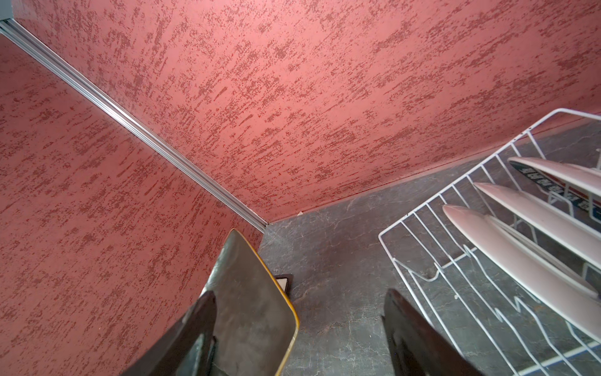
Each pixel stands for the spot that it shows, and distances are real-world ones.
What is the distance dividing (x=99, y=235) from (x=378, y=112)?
79.2 cm

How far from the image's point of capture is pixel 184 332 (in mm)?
72

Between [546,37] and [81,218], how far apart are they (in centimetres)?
105.1

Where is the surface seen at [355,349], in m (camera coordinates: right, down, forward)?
(0.116, 0.310, 0.420)

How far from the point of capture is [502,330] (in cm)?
30.6

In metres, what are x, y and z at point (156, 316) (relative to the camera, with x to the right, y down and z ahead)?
(-0.411, 0.367, 0.619)

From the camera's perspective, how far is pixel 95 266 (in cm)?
55.5

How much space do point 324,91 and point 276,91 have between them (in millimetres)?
116

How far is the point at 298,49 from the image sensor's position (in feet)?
1.42

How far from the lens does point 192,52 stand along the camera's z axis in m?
0.49

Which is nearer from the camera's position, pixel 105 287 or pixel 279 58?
pixel 279 58

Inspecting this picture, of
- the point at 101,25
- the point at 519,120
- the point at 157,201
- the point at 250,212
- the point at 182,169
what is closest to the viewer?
the point at 519,120

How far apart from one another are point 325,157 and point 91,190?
0.67m

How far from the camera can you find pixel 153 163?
2.413 feet

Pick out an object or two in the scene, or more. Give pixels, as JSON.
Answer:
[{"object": "dark brown square plate", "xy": [247, 309]}, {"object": "white wire dish rack", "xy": [455, 260]}]

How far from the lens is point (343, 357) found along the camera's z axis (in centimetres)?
42.4

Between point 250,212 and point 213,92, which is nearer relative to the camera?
point 213,92

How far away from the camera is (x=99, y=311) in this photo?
0.54 meters
